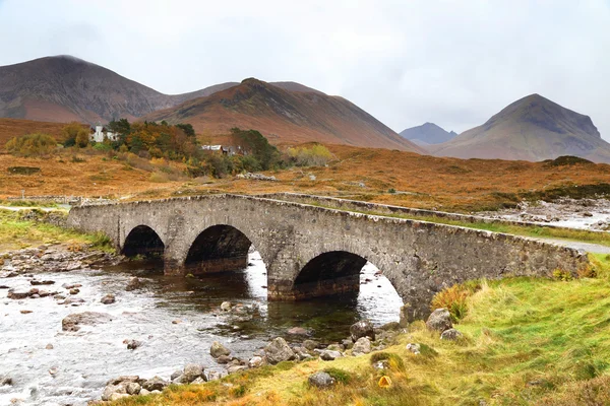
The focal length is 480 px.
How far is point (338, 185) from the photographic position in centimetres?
6400

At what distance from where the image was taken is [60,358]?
51.2ft

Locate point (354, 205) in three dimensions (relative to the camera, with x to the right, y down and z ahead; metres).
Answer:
(2.39, 0.12, 23.38)

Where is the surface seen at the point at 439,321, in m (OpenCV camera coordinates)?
(3.03, 2.66, 10.84)

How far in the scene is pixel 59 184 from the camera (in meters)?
61.5

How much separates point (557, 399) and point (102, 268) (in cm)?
3008

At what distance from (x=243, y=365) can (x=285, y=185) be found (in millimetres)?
49437

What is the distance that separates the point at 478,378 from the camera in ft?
25.6

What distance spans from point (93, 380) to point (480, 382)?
1116cm

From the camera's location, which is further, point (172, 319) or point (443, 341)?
point (172, 319)

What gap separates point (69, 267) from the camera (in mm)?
30844

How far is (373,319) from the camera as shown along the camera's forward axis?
19812 millimetres

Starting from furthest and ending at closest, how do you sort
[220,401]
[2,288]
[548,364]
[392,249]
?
[2,288] → [392,249] → [220,401] → [548,364]

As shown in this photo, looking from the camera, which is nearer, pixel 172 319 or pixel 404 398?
pixel 404 398

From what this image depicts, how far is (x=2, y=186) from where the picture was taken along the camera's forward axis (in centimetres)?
5825

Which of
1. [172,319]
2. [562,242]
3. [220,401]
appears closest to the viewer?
[220,401]

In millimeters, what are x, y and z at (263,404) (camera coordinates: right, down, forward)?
(-740, 3627, 8656)

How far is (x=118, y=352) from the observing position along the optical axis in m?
16.3

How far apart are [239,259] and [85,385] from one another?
18.6 metres

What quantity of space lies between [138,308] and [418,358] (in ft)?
52.7

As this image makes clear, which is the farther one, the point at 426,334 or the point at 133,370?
the point at 133,370

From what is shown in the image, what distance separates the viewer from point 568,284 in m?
10.3

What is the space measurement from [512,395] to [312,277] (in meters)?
16.0
